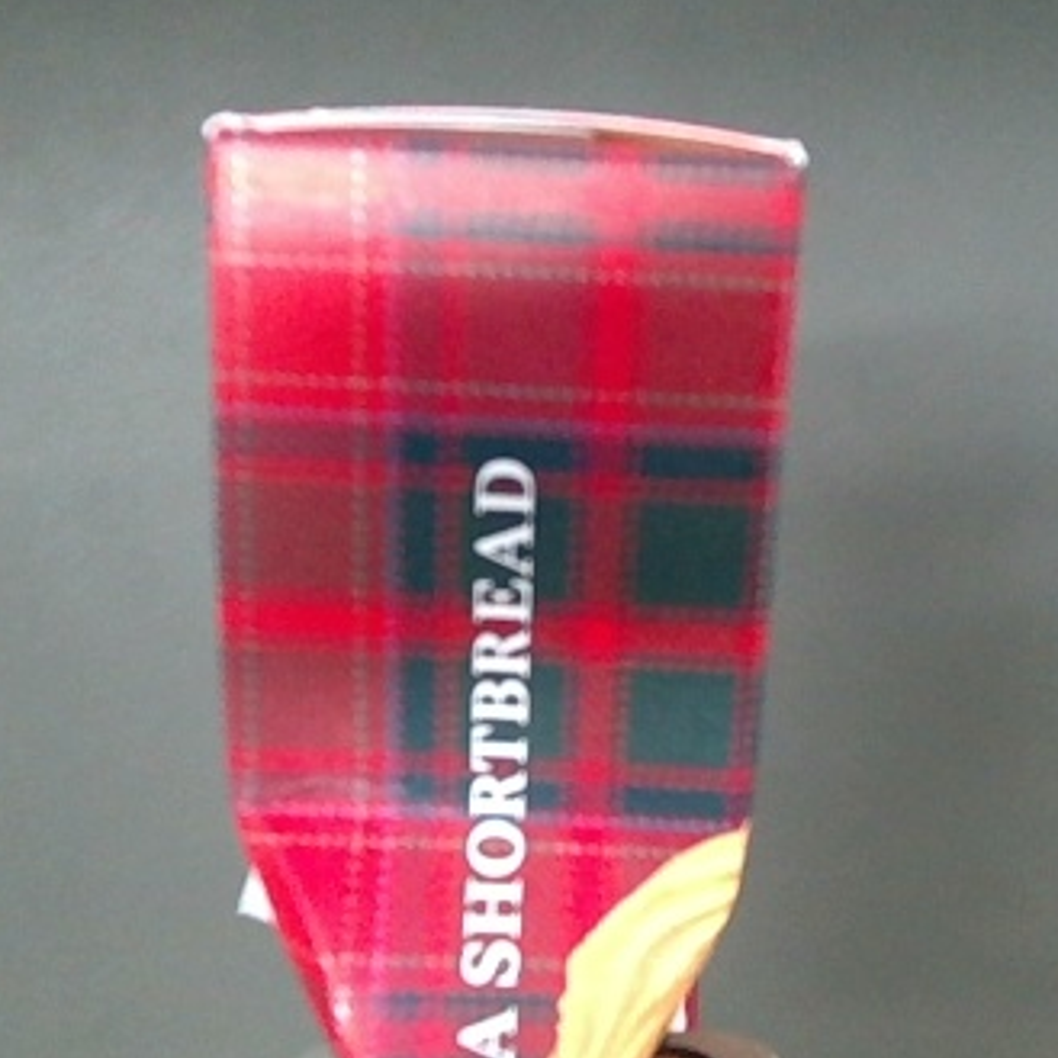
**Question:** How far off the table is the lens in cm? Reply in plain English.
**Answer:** The camera is at 40.8 cm.

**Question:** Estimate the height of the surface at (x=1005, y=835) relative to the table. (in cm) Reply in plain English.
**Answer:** Its height is 0.0 cm.

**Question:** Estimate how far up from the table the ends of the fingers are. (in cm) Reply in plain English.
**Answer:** The drop is 25.8 cm.

